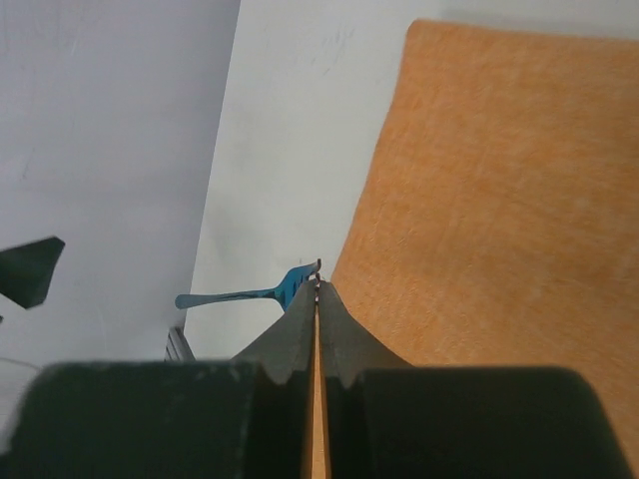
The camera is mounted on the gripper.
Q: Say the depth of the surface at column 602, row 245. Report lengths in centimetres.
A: 16.3 cm.
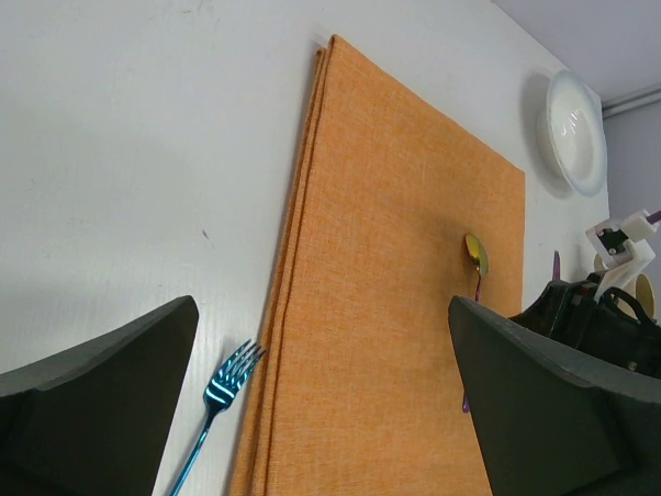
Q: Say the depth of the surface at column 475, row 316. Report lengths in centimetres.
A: 12.5 cm.
